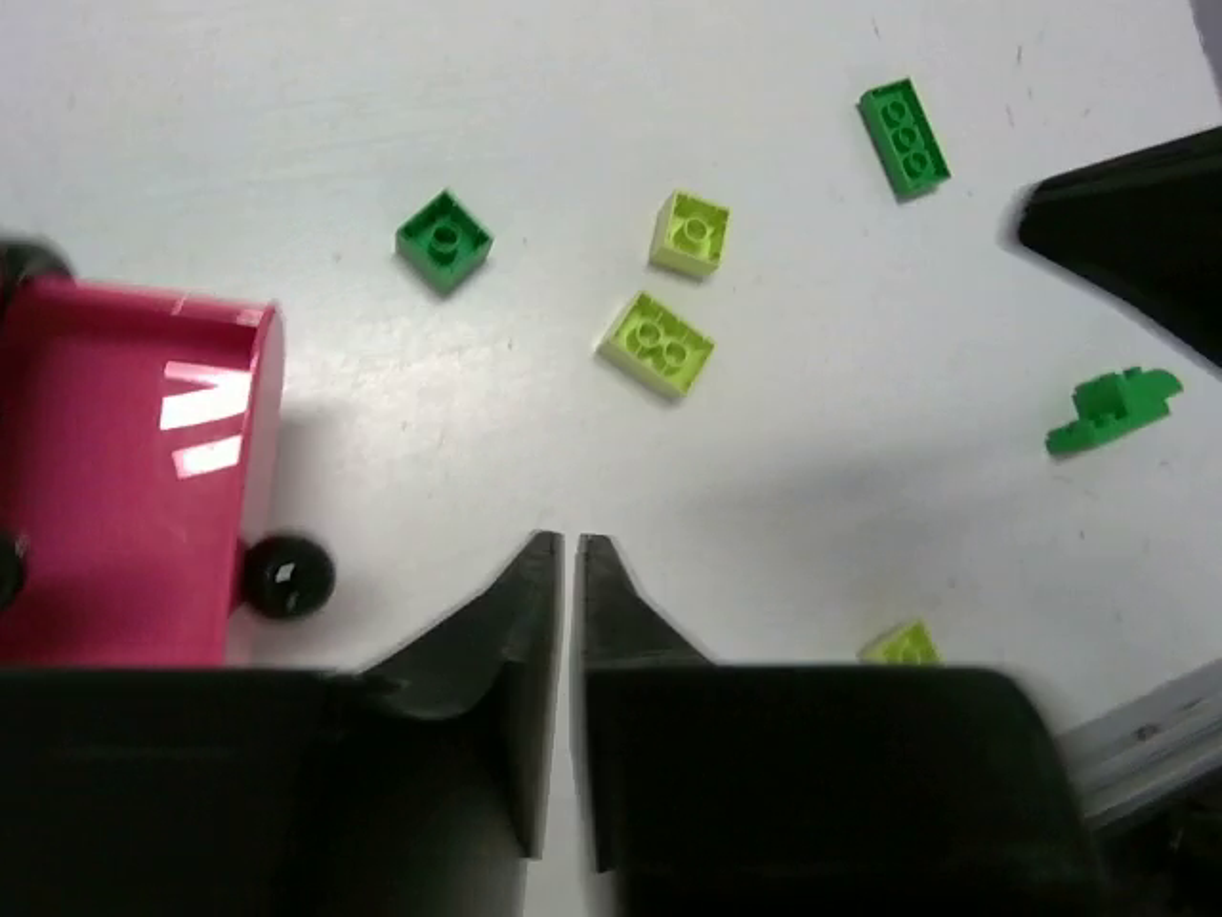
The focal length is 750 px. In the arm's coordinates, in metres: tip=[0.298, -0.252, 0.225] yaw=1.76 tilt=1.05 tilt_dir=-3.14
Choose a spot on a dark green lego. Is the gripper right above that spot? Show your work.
Dark green lego: at (445, 241)
Where the gripper would land: (449, 560)
Offset right in the image ≈ -0.008 m
Offset up in the image ≈ 0.149 m
Image right, in the arm's axes = (cos(yaw), sin(yaw)) = (cos(1.76), sin(1.76)) = (-0.188, 0.982)
Image up, in the arm's axes = (-sin(yaw), cos(yaw)) = (-0.982, -0.188)
Move = offset right × image right + offset up × image up = -0.008 × (-0.188, 0.982) + 0.149 × (-0.982, -0.188) = (-0.145, -0.036) m
New position = tip + move = (0.298, -0.252) + (-0.145, -0.036) = (0.153, -0.288) m
Length of the move = √((-0.145)² + (-0.036)²) = 0.149 m
Lined up (within 0.02 m)? 0.149 ≥ 0.02, so no
